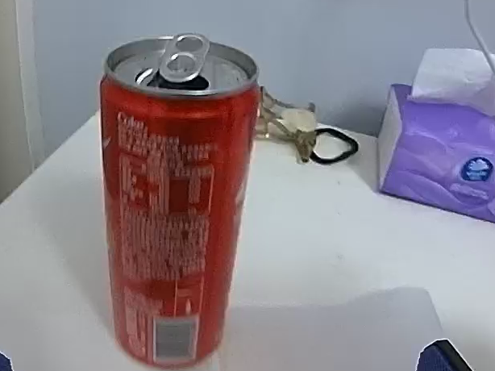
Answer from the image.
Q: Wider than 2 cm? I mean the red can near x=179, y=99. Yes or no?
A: Yes
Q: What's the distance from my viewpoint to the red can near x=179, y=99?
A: 14.8 cm from the camera.
